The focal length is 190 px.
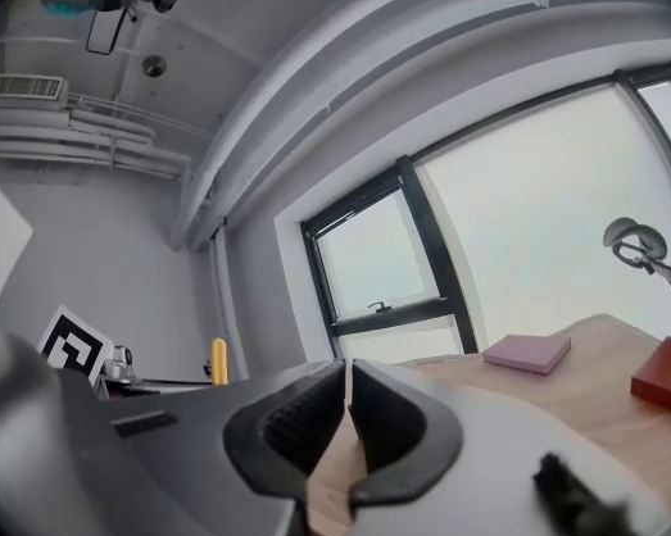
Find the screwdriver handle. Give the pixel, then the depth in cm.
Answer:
(218, 360), 19.6 cm

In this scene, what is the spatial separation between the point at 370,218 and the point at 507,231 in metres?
0.837

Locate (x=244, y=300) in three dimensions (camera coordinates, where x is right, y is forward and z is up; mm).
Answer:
(-851, 1721, -305)

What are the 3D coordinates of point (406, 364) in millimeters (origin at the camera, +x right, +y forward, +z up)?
(298, 750, -418)

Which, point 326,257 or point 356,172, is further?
point 326,257

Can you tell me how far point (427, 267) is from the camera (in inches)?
41.87

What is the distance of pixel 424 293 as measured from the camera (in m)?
1.083

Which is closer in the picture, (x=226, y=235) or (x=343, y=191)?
(x=343, y=191)

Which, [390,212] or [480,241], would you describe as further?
[390,212]

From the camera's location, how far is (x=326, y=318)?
1.445 metres

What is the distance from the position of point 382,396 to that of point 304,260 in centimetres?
145.0

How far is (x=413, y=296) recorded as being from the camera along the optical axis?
3.687 feet

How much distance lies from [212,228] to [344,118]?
138.2 cm

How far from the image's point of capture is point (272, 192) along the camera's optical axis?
1.403 m

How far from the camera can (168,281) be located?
158.2 cm

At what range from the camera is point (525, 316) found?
0.737 metres

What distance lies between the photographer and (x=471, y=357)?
0.580m

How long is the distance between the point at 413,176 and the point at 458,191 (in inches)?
10.84
